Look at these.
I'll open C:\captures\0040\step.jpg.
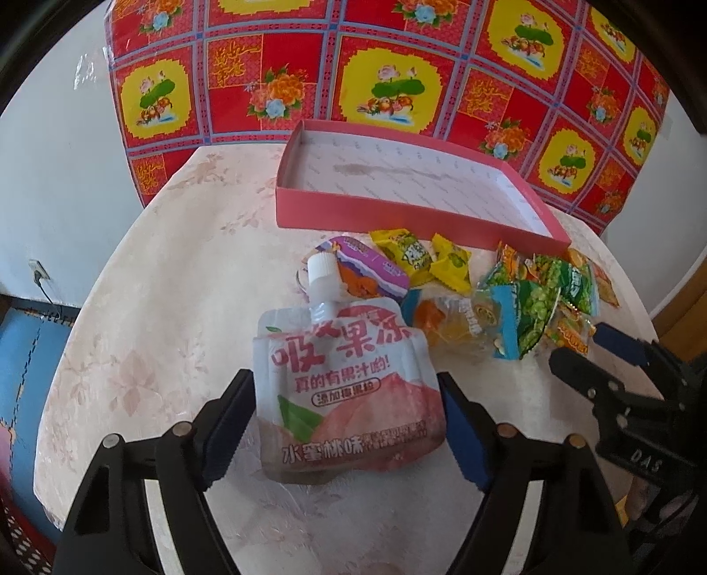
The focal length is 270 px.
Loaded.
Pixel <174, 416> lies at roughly 10 centimeters from the camera.
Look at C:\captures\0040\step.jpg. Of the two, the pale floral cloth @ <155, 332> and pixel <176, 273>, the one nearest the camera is the pale floral cloth @ <155, 332>.
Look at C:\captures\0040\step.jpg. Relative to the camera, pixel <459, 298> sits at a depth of 14 centimeters.
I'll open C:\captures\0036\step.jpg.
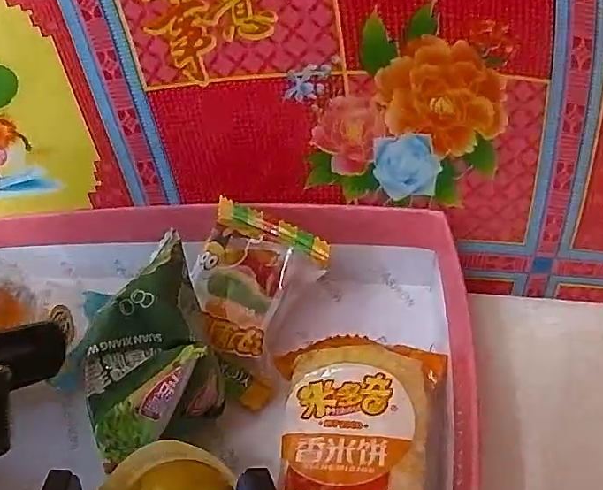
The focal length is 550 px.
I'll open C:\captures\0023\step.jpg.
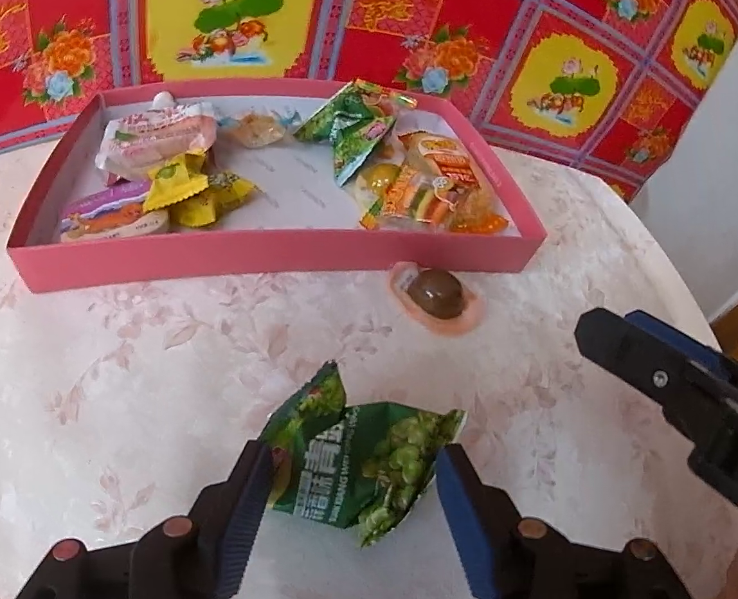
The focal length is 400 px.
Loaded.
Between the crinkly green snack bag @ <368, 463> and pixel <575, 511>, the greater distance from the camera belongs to pixel <575, 511>.
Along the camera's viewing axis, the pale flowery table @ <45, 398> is 12 centimeters out.
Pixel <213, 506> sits 8 centimeters from the camera.
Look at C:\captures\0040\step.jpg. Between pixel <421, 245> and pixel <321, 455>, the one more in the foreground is pixel <321, 455>.
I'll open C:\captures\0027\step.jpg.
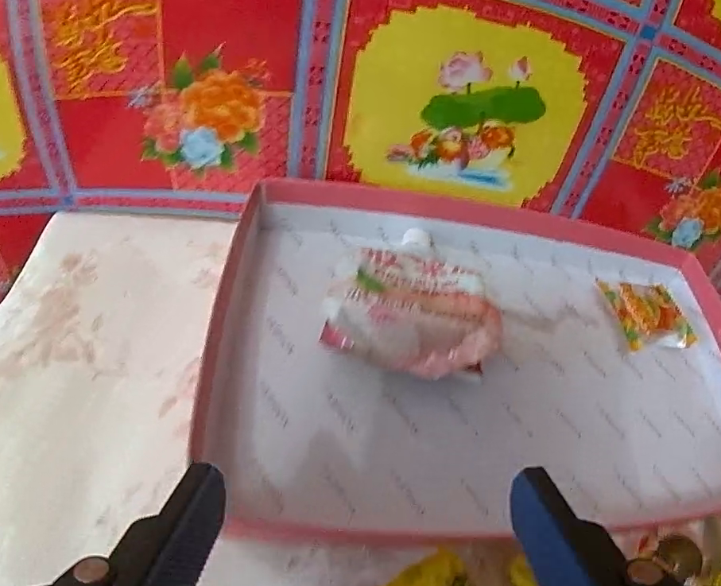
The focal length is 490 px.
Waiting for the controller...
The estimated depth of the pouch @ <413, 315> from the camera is 18 centimeters.
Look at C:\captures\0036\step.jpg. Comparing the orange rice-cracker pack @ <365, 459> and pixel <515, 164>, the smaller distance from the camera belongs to the orange rice-cracker pack @ <365, 459>.
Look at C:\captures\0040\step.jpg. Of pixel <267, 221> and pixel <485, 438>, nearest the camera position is pixel <485, 438>.
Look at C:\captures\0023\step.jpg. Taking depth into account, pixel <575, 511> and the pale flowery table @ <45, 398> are 24 centimeters apart.
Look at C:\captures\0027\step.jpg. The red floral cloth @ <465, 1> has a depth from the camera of 18 centimeters.
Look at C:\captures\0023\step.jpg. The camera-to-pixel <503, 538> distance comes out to 7 centimeters.
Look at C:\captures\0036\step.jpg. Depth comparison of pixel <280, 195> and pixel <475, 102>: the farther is pixel <280, 195>.
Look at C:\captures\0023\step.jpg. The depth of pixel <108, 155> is 17 centimeters.
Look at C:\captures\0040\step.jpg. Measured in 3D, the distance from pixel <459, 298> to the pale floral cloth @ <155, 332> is 17 centimeters.
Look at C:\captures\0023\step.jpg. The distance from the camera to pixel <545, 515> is 14 centimeters.
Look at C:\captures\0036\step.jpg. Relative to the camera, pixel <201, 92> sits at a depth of 17 centimeters.
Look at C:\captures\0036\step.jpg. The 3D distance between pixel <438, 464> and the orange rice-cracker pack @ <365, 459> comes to 2 centimeters.
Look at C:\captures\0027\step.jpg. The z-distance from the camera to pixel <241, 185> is 25 centimeters.
